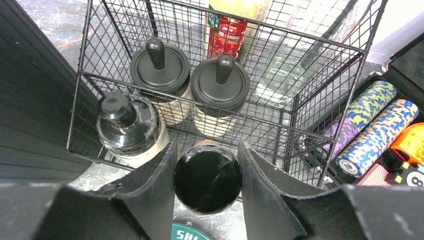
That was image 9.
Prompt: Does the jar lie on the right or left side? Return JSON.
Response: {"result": "left"}

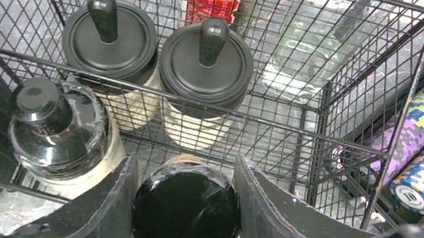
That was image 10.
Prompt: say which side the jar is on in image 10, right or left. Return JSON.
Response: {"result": "left"}

